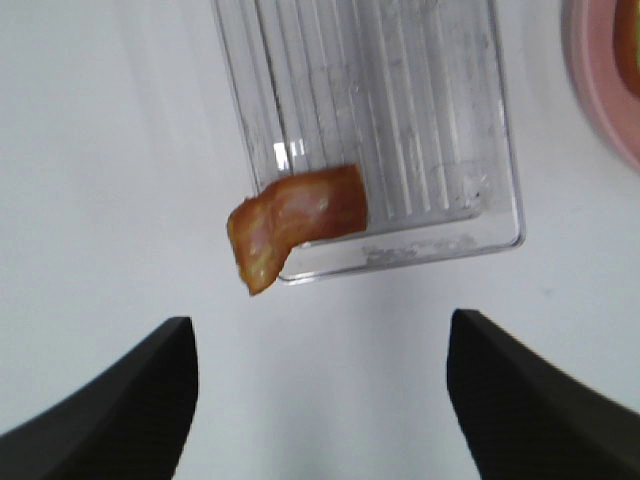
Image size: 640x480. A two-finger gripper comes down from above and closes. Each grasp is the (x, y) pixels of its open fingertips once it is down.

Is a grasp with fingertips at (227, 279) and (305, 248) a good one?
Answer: Yes

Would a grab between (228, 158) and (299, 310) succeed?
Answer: Yes

